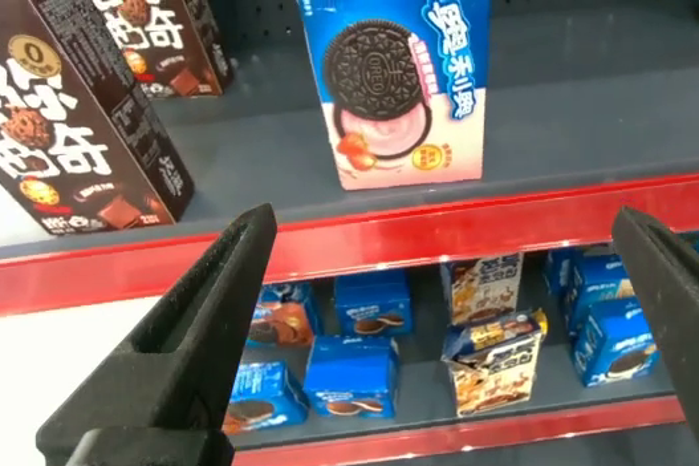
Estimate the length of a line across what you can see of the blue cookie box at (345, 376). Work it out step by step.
True size: about 11.2 cm
Edges: (307, 375), (397, 378)
Apparent size = sqrt((397 - 307)^2 + (378 - 375)^2) = 90 px
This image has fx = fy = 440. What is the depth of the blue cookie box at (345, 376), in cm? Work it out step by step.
Distance = focal length * true size / apparent size = 440 * 11.2 / 90 = 54.8 cm
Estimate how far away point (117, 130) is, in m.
0.231
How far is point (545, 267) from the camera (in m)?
0.697
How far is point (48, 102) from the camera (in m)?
0.217
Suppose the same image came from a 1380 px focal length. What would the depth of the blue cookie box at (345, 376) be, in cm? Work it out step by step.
Distance = focal length * true size / apparent size = 1380 * 11.2 / 90 = 171.7 cm
